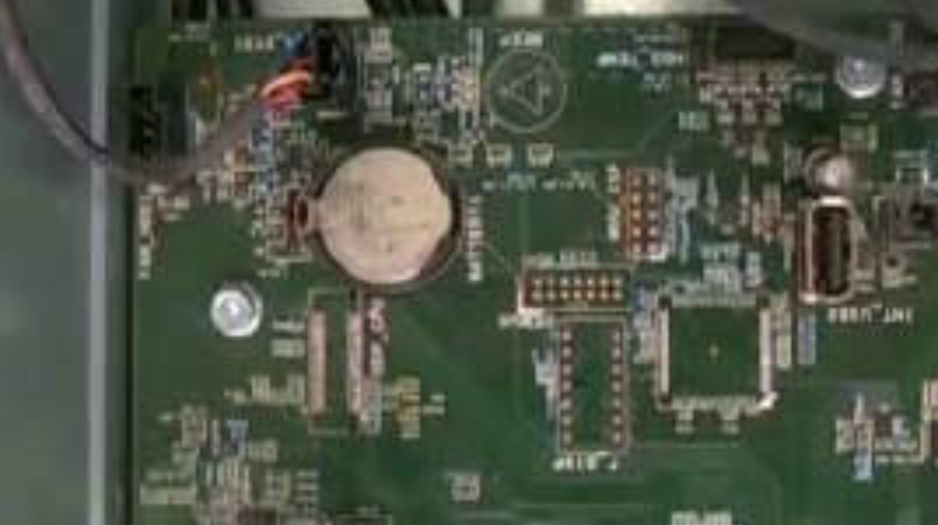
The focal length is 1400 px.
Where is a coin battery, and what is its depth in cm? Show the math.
Position in the image: (383, 208)
Edges: (343, 158), (431, 276)
Apparent size = √((431 - 343)² + (276 - 158)²) = 147 px
Physical size ≈ 2.2 cm
Distance = focal length × physical size / apparent size = 1400 × 2.2 / 147 = 21.0 cm
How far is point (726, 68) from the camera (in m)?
0.210
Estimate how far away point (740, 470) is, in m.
0.208
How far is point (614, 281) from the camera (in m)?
0.209
